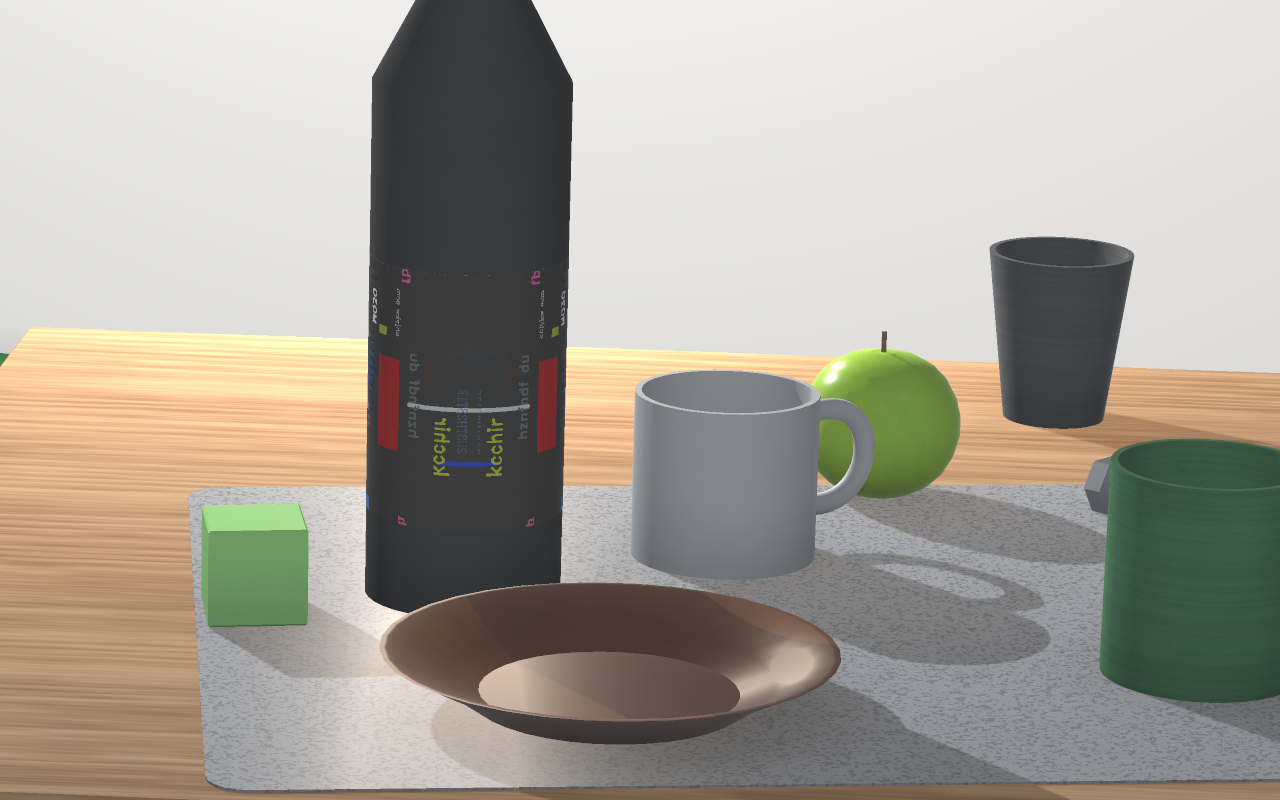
the mug at 734,472 depth value: 2.0 m
the plate at 610,659 depth value: 1.9 m
the block at 254,565 depth value: 1.9 m
the point at 708,433 depth value: 2.0 m
the point at 133,346 depth value: 2.4 m
the point at 428,679 depth value: 1.8 m
the point at 521,751 observed depth: 1.8 m
